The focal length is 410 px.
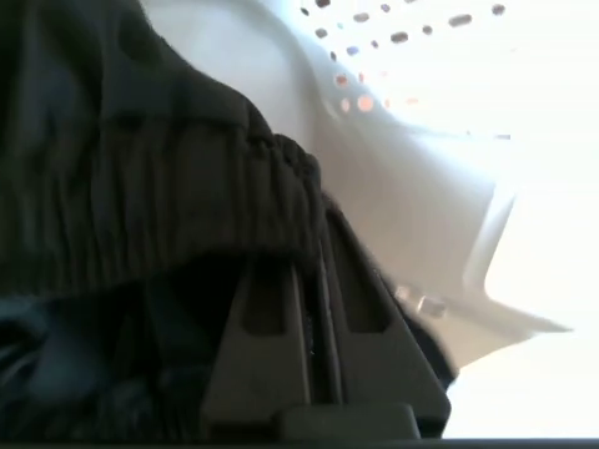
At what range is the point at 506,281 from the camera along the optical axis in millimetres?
349

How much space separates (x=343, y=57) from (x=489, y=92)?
165mm

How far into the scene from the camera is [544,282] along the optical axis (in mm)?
337

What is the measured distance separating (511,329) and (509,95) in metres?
0.202

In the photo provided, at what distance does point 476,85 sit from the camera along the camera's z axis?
15.34 inches

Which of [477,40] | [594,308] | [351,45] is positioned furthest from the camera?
[351,45]

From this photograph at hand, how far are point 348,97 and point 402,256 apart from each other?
20.9 cm

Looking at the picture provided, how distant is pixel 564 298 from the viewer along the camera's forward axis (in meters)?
0.326

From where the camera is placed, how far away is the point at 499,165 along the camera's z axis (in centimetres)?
38.2

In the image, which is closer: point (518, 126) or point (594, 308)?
point (594, 308)

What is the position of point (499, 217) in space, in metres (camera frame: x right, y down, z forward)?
(0.176, -0.006, 0.371)

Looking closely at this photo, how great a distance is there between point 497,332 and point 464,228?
0.323 ft

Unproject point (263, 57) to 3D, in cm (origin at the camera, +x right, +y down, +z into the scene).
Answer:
(-4.2, -19.7, 47.9)

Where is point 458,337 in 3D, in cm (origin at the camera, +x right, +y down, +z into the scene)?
(12.9, 9.2, 34.0)

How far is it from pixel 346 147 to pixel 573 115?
23.4 cm

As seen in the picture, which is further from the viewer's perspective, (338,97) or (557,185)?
(338,97)

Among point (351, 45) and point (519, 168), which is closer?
point (519, 168)

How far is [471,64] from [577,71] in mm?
84

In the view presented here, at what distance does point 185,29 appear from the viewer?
16.73 inches

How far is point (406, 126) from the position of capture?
1.496ft

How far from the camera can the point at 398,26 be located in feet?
1.332

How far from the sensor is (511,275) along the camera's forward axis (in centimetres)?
35.0

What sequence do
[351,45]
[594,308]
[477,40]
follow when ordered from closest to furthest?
[594,308], [477,40], [351,45]
